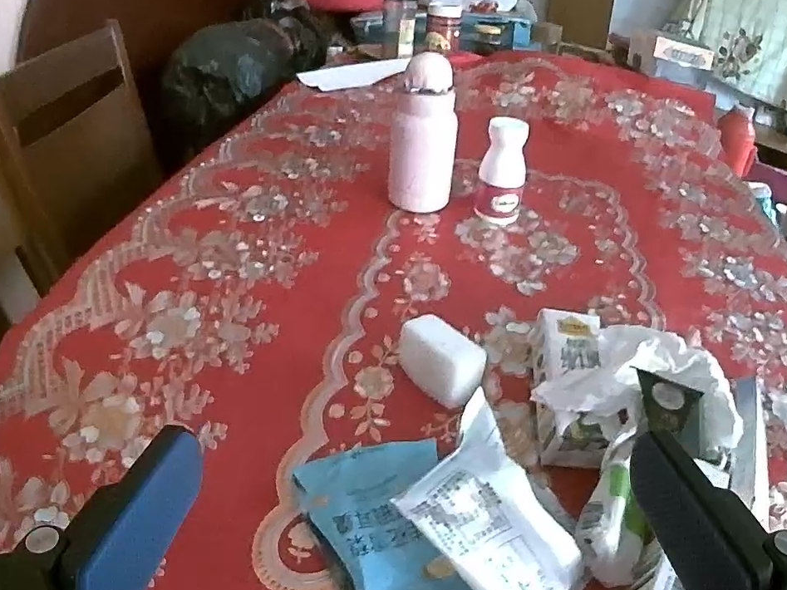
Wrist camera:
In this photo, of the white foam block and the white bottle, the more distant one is the white bottle.
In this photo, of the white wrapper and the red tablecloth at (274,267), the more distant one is the red tablecloth.
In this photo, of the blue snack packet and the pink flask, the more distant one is the pink flask.
